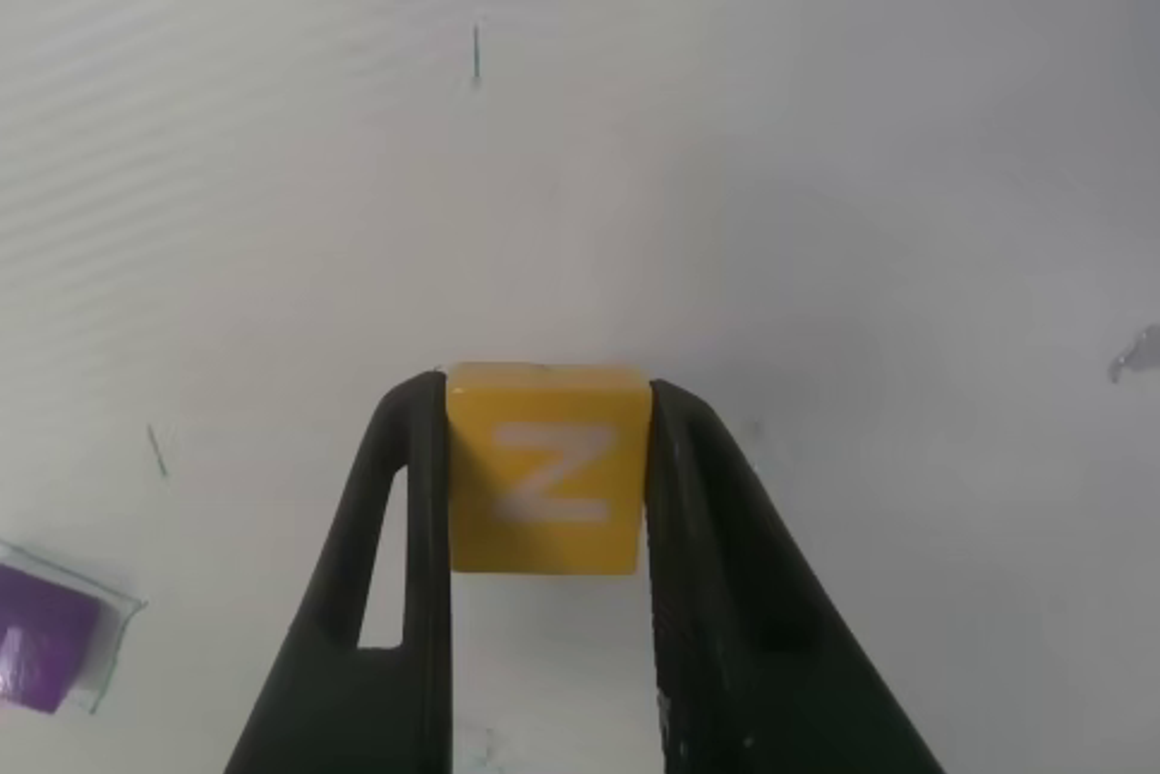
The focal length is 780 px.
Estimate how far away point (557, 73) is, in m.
0.164
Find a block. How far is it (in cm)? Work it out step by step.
Position in the image: (25, 621)
Opposite edges: (0, 696), (40, 578)
Apparent size = sqrt((40 - 0)**2 + (696 - 578)**2) = 125 px
Actual size ~ 3.1 cm
Distance = focal length * actual size / apparent size = 780 * 3.1 / 125 = 19.3 cm
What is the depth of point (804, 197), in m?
0.174
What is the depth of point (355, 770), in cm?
6.9
